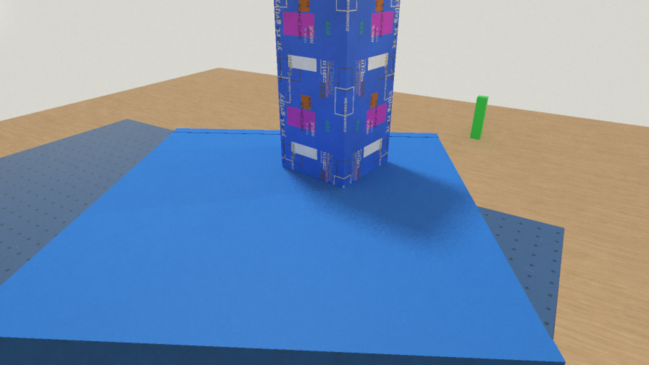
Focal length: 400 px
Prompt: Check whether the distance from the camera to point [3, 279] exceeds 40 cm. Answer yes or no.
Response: Yes

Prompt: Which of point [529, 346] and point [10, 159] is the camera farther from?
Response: Point [10, 159]

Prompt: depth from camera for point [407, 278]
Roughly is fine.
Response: About 24 cm

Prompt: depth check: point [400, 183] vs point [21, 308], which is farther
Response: Point [400, 183]

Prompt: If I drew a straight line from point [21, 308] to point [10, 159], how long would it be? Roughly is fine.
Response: About 109 cm

